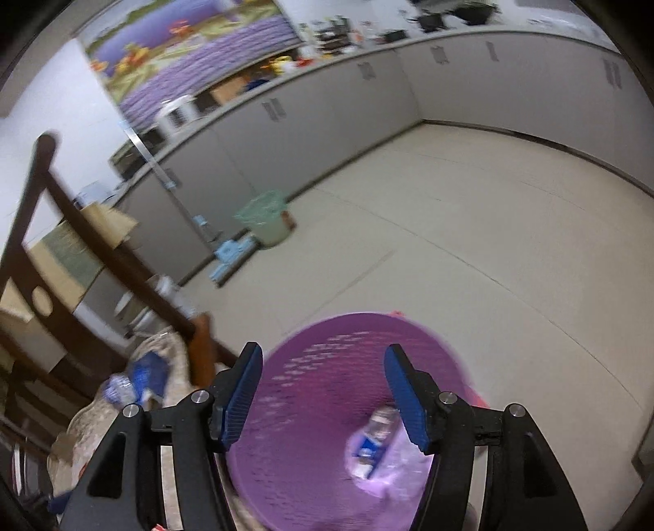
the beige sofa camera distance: no beige sofa visible
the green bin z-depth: 1166mm
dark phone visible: no
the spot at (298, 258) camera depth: 1112mm
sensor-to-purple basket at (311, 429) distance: 286mm
